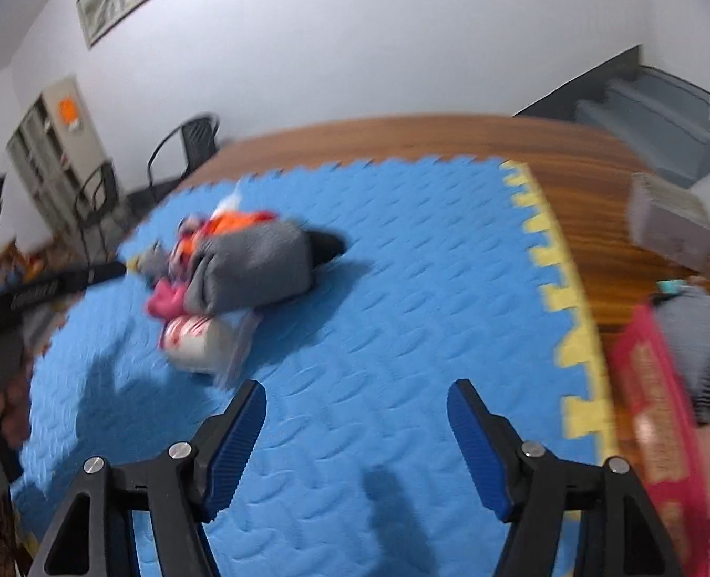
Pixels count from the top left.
Operator: Tell me the distance between the camera and the surface at [301, 435]. (in millimeters)
Robot: Estimated at 168 millimeters.
Operator: If I'm looking through this camera, how far away is the surface at [593, 193], in millimeters?
Robot: About 329 millimeters from the camera.
Operator: Which of these two is further from the camera: the surface at [454, 160], the dark chair @ [188, 147]?
Robot: The dark chair @ [188, 147], by depth.
Operator: Depth of the surface at [496, 146] from the viewer, in millimeters?
Robot: Around 456 millimeters.
Operator: Which has more distance from the camera: the surface at [188, 476] or the surface at [563, 271]?
Robot: I think the surface at [563, 271].
